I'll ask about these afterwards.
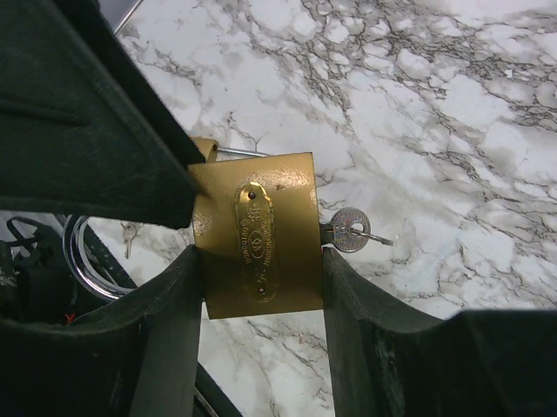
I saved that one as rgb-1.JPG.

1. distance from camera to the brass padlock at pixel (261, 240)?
Approximately 136 millimeters.
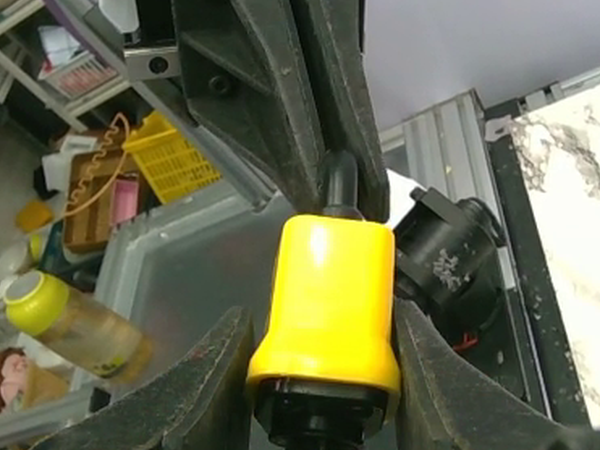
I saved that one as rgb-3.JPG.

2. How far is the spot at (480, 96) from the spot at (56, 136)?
Approximately 2367 millimeters.
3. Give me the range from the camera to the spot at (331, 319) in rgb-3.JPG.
Approximately 113 millimeters.
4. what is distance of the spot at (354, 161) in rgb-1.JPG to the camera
Approximately 334 millimeters.
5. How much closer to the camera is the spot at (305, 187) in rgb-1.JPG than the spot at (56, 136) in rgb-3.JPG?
2623 millimeters.
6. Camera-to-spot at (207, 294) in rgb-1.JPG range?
Approximately 137 millimeters.
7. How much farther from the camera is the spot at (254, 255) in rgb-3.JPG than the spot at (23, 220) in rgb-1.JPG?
342 millimeters.
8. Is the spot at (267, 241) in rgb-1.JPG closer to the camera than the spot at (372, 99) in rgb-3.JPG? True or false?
True.
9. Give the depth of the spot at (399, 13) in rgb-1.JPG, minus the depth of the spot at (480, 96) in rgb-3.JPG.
-396 millimeters.
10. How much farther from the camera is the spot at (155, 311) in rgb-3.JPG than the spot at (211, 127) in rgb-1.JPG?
439 millimeters.
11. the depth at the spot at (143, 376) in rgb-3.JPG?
Approximately 777 millimeters.
